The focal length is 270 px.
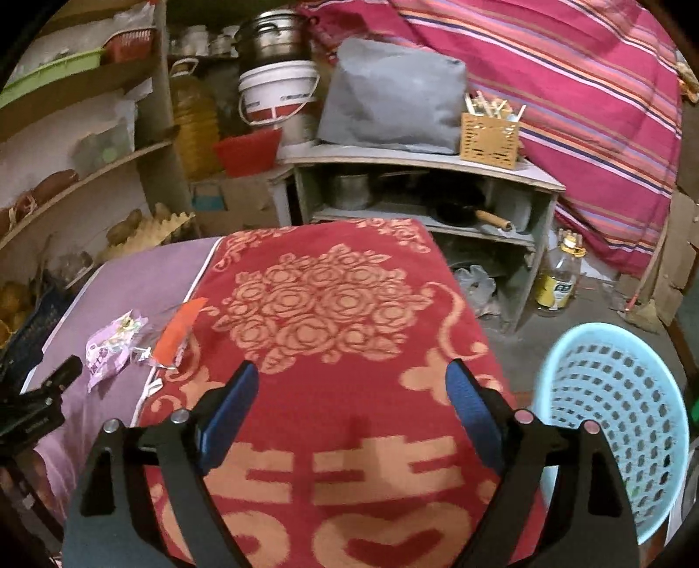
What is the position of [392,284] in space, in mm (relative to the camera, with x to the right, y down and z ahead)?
(48, -3, 302)

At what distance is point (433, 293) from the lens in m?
0.283

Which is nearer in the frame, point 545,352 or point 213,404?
point 213,404

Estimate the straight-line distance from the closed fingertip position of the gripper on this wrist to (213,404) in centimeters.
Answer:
7.1

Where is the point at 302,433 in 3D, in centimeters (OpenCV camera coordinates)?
(-3.5, 10.8, 17.5)

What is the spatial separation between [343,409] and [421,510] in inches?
3.85

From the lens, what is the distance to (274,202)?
2.134 feet

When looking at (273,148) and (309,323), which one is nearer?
(309,323)

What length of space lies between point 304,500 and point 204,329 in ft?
0.685

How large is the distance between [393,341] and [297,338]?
91mm

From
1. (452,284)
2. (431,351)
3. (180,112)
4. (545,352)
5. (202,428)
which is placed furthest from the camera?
(545,352)

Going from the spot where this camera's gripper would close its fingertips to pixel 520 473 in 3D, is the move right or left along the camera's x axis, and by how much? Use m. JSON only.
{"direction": "right", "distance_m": 0.042}

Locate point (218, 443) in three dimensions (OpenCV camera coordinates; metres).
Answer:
(-0.043, 0.051, 0.069)

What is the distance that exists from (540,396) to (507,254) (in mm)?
820

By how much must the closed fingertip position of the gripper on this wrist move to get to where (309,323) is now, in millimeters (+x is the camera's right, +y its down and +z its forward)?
(-42, 0, 136)

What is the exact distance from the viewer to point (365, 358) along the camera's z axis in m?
0.227

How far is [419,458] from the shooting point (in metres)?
0.153

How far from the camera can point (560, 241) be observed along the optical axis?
81.5 centimetres

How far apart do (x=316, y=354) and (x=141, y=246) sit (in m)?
0.692

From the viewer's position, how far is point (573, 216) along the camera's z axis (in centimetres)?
82.5

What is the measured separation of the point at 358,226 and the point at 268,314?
8.20 inches

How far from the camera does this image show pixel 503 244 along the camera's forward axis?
2.925 ft

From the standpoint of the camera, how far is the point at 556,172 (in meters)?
0.726

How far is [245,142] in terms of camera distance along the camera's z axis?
25.42 inches

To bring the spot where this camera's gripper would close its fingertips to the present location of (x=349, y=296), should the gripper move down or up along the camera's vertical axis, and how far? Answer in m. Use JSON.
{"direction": "up", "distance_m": 0.026}

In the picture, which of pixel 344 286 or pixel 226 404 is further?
pixel 344 286

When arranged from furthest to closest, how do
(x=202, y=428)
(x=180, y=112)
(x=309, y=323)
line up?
(x=180, y=112)
(x=309, y=323)
(x=202, y=428)
